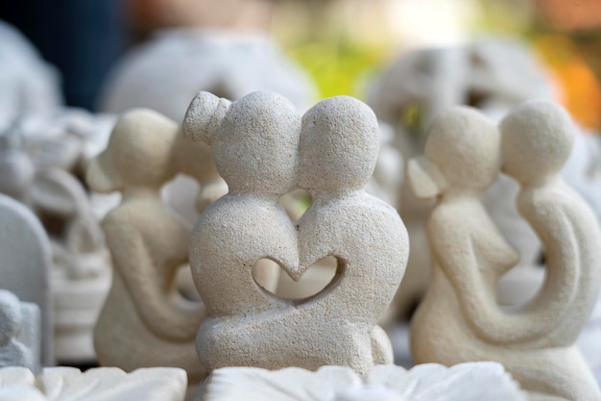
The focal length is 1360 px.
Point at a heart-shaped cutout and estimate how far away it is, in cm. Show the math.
Location: (301, 286)
Endpoints: (254, 281), (340, 275)
Size in pixels = sqrt((340 - 254)**2 + (281 - 275)**2) = 86 px
Actual size ~ 4.5 cm
Depth = focal length * actual size / size in pixels = 1360 * 4.5 / 86 = 71.2 cm
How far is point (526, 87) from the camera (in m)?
0.840
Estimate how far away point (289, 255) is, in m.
0.538
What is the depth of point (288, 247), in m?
0.538
